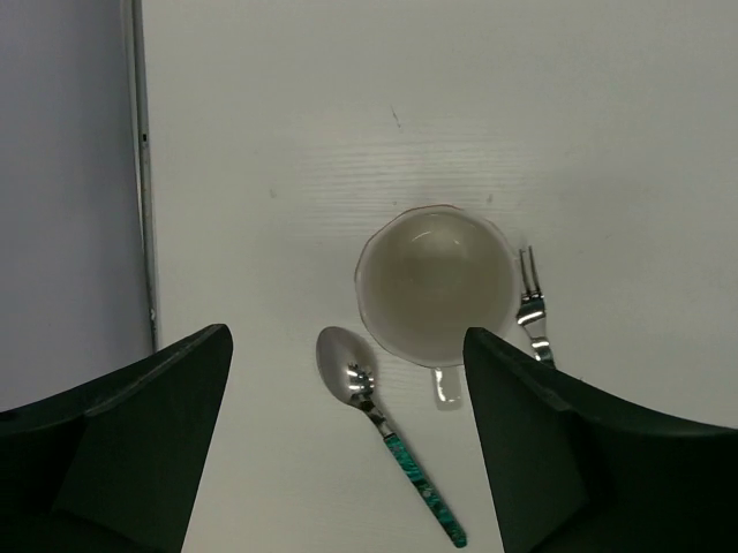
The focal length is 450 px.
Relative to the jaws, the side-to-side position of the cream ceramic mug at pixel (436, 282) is 44 millimetres right.
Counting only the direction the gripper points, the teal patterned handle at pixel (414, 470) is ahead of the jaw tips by 31 millimetres.
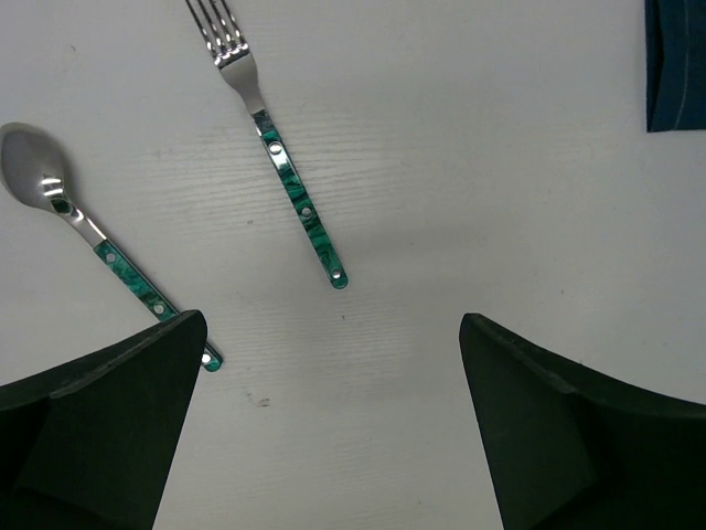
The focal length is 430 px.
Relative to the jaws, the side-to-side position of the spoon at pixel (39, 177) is 196 millimetres left.
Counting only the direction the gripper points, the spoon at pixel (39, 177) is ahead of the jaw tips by 140 millimetres.
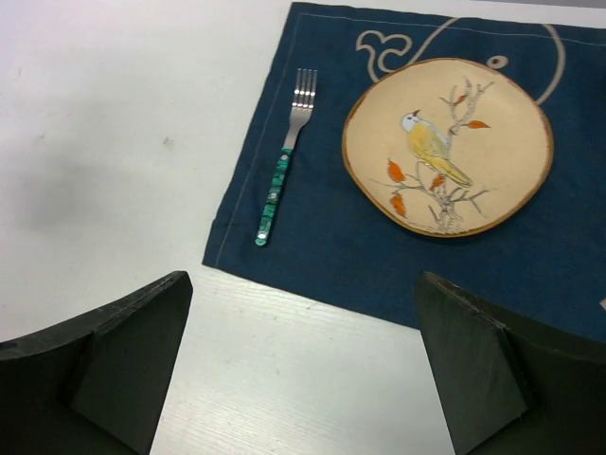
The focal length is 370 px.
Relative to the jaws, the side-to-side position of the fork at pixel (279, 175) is 24 millimetres left.
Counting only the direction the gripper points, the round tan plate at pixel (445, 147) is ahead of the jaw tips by 236 millimetres.
